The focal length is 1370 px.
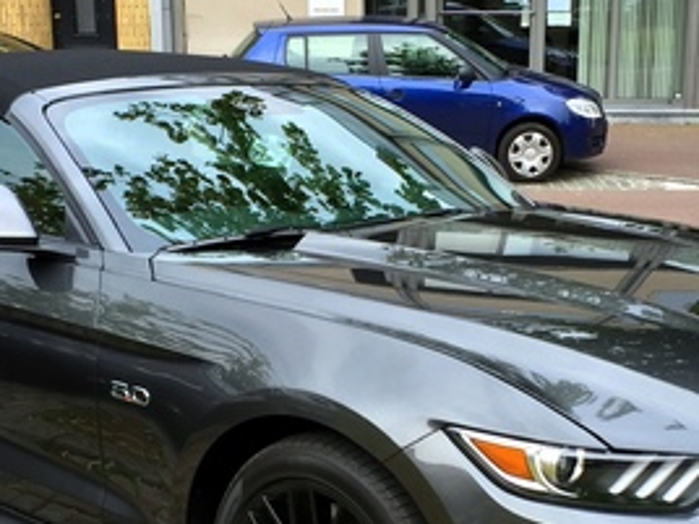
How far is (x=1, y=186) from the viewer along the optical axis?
3.76 metres

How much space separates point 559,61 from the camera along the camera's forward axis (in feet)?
63.9

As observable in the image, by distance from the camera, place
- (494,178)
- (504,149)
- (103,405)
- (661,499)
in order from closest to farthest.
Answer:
(661,499) → (103,405) → (494,178) → (504,149)

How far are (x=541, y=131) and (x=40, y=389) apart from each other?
34.5 ft

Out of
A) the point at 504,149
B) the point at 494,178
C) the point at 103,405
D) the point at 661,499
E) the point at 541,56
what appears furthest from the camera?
the point at 541,56

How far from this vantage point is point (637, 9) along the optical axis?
1932 centimetres

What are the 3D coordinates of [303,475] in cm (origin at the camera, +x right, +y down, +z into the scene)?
(-10, 47, 302)

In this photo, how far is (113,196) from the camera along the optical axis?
3.73 m

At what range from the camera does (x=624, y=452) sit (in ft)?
8.80

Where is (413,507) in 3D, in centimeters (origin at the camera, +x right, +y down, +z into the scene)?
(13, 51, 285)

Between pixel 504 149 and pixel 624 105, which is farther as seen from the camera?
pixel 624 105

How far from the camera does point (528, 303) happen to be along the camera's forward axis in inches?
125

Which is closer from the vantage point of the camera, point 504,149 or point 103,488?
point 103,488

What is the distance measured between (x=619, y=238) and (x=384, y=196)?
28.0 inches

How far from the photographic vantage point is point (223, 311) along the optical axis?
3279 mm

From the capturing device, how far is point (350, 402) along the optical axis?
2926 millimetres

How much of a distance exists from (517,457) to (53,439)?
1.47 metres

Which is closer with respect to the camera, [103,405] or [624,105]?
[103,405]

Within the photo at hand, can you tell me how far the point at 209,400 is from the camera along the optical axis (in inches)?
126

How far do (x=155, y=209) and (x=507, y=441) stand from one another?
1391 mm

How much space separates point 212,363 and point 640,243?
1384 millimetres

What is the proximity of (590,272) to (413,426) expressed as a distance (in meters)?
0.88

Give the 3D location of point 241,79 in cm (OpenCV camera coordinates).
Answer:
(-35, -58, 441)
